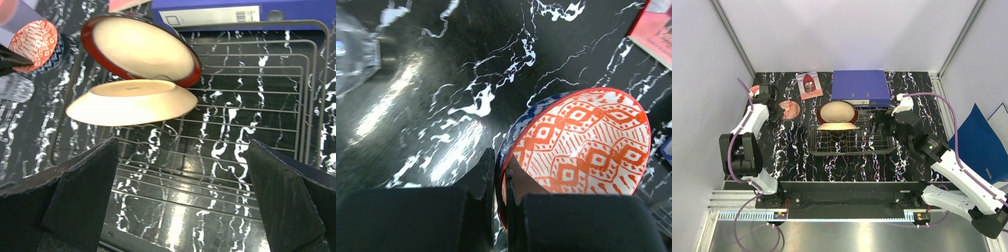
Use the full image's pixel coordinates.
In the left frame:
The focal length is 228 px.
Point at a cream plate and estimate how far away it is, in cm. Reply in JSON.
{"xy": [128, 105], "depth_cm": 28.8}
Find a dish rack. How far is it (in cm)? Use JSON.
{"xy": [267, 119], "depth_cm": 38.2}
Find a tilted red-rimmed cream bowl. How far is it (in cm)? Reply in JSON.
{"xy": [140, 46], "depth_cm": 35.3}
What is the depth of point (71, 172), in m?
0.091
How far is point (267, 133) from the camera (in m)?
0.376
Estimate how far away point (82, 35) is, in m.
0.348
